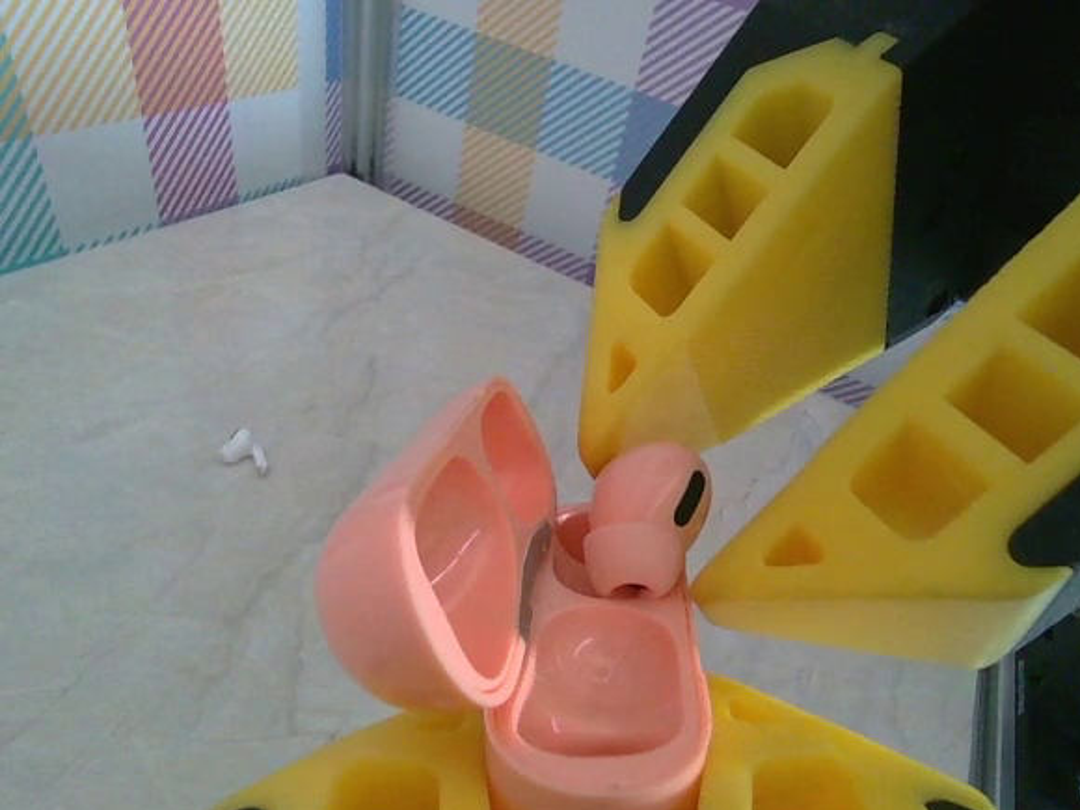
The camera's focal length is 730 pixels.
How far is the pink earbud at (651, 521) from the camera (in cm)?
9.3
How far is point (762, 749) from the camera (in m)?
0.07
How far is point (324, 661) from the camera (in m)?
0.35
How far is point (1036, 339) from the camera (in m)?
0.07
